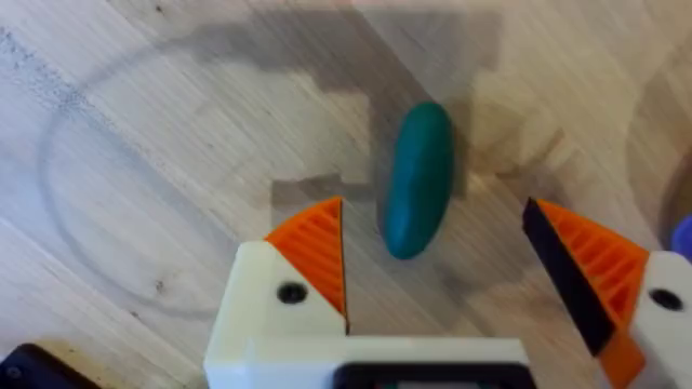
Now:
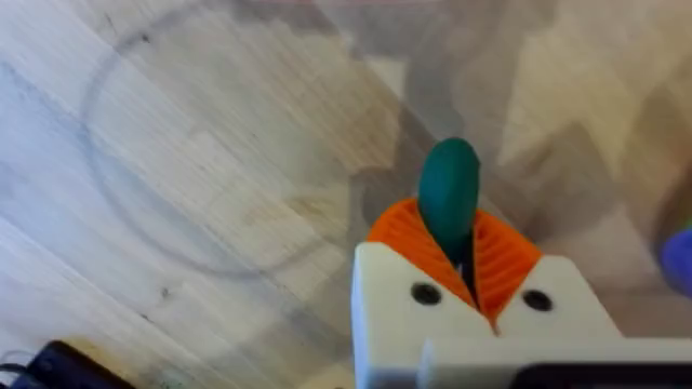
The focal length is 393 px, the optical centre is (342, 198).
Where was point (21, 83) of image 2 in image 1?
[17, 49]
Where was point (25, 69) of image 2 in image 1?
[24, 34]
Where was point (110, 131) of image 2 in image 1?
[113, 104]
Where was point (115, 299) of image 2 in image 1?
[102, 295]
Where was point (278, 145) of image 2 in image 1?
[292, 123]
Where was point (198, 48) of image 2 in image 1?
[215, 18]
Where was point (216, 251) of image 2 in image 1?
[220, 238]
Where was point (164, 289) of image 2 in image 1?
[159, 282]
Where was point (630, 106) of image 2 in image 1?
[633, 91]
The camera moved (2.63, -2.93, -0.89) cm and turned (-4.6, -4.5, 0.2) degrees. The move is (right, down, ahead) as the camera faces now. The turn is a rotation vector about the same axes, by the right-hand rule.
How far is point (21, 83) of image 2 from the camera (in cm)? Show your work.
In image 1: (17, 49)
Lens distortion: small
Without the rotation = (17, 49) rotated by (4.6, 4.5, -0.2) degrees = (56, 23)
Shift in y = 23 - 83 = -60 px
Pixels from centre = 23 - 198 = -175 px
Depth = (focal length * move down - pixels from centre * move ahead) / shift = (393 * (-2.93) - (-175) * (-0.89)) / (-60) = (-1151.49 - 155.75) / (-60) = -1307.24 / (-60) = 21.8 cm
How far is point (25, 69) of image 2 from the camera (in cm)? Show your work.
In image 1: (24, 34)
Lens distortion: small
Without the rotation = (24, 34) rotated by (4.6, 4.5, -0.2) degrees = (61, 8)
Shift in y = 8 - 69 = -61 px
Pixels from centre = 8 - 198 = -190 px
Depth = (focal length * move down - pixels from centre * move ahead) / shift = (393 * (-2.93) - (-190) * (-0.89)) / (-61) = (-1151.49 - 169.1) / (-61) = -1320.59 / (-61) = 21.6 cm
